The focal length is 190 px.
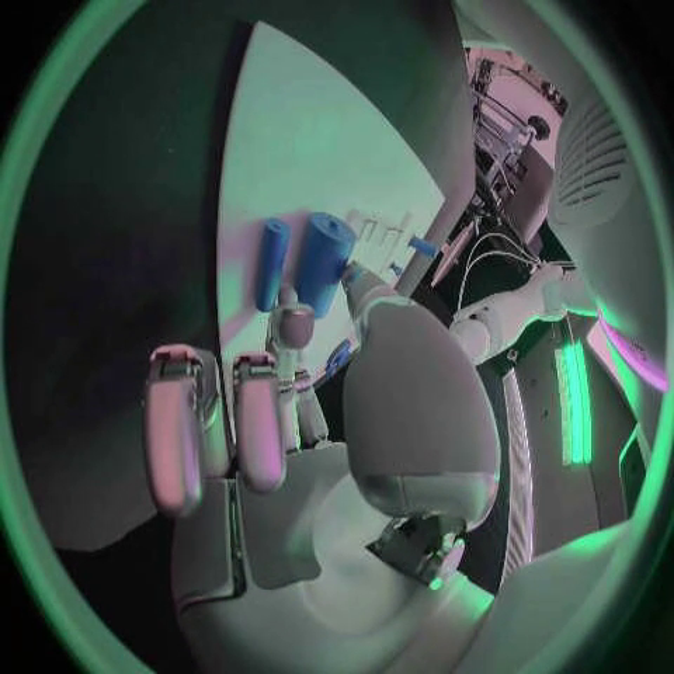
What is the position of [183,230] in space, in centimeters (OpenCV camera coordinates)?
(-7.1, -4.0, 6.8)

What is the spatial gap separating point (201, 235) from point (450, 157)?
1.082ft

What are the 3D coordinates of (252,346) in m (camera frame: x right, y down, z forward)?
(-0.073, 0.008, 0.163)

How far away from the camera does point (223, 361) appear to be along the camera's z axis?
14.4 centimetres

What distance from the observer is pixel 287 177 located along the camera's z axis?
0.088m

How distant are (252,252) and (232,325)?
0.049m

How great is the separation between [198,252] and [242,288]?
3.7cm

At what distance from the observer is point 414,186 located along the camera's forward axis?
0.190m

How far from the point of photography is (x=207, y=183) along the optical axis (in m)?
0.064

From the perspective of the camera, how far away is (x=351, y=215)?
149 millimetres

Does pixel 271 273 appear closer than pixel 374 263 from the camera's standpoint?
Yes

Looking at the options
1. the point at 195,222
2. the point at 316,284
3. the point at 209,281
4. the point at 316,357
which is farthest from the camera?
the point at 316,357

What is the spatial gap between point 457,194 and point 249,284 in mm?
489

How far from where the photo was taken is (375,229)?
163mm

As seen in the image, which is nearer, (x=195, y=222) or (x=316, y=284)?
(x=195, y=222)

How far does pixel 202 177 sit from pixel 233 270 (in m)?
0.048

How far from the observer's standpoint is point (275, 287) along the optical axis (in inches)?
4.51

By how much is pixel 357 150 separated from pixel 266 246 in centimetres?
8.3

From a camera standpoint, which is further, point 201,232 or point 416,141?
point 416,141

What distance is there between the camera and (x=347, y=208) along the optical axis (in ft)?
0.460

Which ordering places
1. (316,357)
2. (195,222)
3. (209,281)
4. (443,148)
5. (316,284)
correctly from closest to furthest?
1. (195,222)
2. (209,281)
3. (316,284)
4. (443,148)
5. (316,357)

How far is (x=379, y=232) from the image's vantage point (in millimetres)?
170

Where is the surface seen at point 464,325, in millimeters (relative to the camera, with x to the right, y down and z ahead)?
(281, -18, 347)
